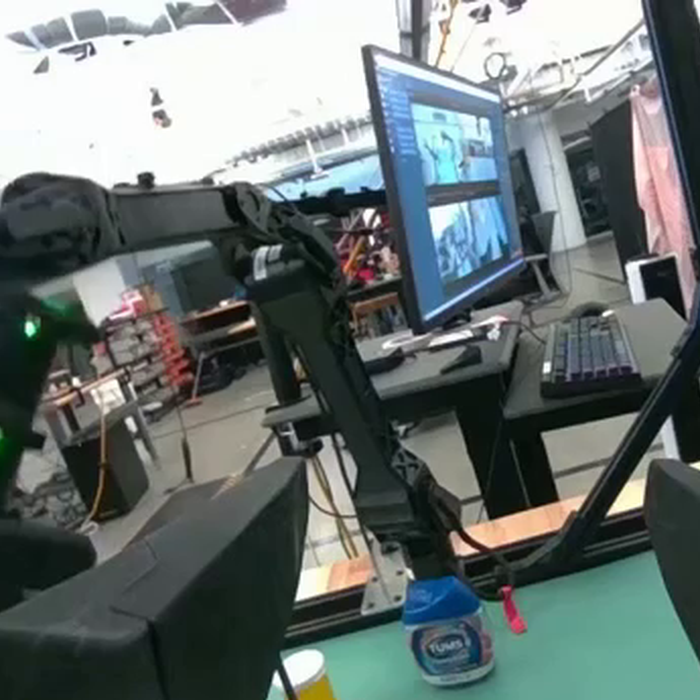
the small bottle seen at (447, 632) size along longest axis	9 cm.
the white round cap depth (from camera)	56 cm.
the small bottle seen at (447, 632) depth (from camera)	56 cm.
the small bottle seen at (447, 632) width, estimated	7 cm.
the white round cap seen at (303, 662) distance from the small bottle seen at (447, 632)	13 cm.
